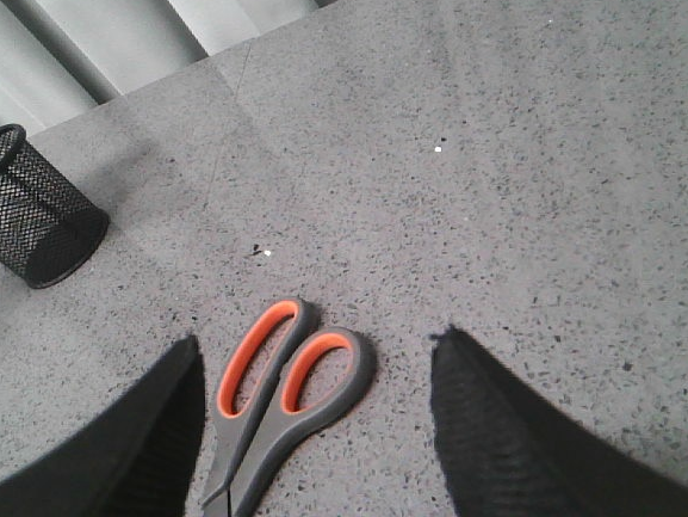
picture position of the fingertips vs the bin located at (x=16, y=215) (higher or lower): lower
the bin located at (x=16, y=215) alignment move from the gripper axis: left by 218 mm and down by 77 mm
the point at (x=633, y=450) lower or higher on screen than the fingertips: lower
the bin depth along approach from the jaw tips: 303 mm
